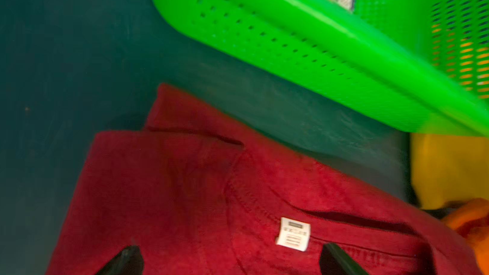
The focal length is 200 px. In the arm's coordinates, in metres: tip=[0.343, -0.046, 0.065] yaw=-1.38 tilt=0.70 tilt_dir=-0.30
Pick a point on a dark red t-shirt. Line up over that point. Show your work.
Dark red t-shirt: pixel (188, 188)
Where the gripper would land: (210, 213)
Offset right in the picture ≈ -0.014 m
Offset up in the picture ≈ 0.016 m
Picture right, in the arm's axes = (cos(yaw), sin(yaw)) = (cos(-1.38), sin(-1.38)) = (0.190, -0.982)
Picture up, in the arm's axes = (-sin(yaw), cos(yaw)) = (0.982, 0.190)
Move = offset right · picture right + offset up · picture up = -0.014 · (0.190, -0.982) + 0.016 · (0.982, 0.190) = (0.013, 0.017) m
Target = tip + move = (0.343, -0.046) + (0.013, 0.017) = (0.356, -0.029) m
Length of the move = √(0.013² + 0.017²) = 0.021 m
Already lined up (within 0.02 m)? 0.021 ≥ 0.02, so no
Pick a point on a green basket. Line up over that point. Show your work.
Green basket: pixel (386, 41)
Where the gripper would land: (210, 213)
Offset right in the picture ≈ 0.068 m
Offset up in the picture ≈ 0.089 m
Picture right, in the arm's axes = (cos(yaw), sin(yaw)) = (cos(-1.38), sin(-1.38)) = (0.190, -0.982)
Picture up, in the arm's axes = (-sin(yaw), cos(yaw)) = (0.982, 0.190)
Move = offset right · picture right + offset up · picture up = 0.068 · (0.190, -0.982) + 0.089 · (0.982, 0.190) = (0.100, -0.050) m
Target = tip + move = (0.343, -0.046) + (0.100, -0.050) = (0.443, -0.096) m
Length of the move = √(0.100² + (-0.050)²) = 0.112 m
Already lined up (within 0.02 m)? 0.112 ≥ 0.02, so no
